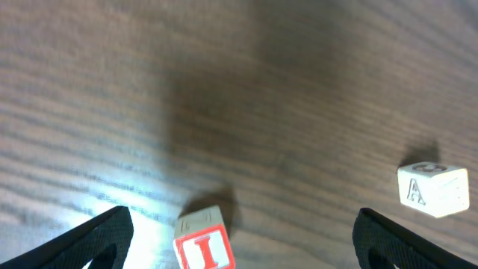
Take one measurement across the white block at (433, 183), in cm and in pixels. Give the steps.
True size ≈ 4.2 cm
Edges: (433, 162), (433, 217)
Size in pixels = 217 - 162 = 55 px
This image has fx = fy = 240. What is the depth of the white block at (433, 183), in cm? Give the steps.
Distance from the camera = focal length * true size / size in pixels = 240 * 4.2 / 55 = 18.3 cm
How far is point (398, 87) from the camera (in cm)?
19.2
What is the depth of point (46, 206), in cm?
14.8
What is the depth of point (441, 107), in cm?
20.1
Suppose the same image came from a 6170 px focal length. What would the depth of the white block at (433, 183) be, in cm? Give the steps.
Distance from the camera = focal length * true size / size in pixels = 6170 * 4.2 / 55 = 471.2 cm
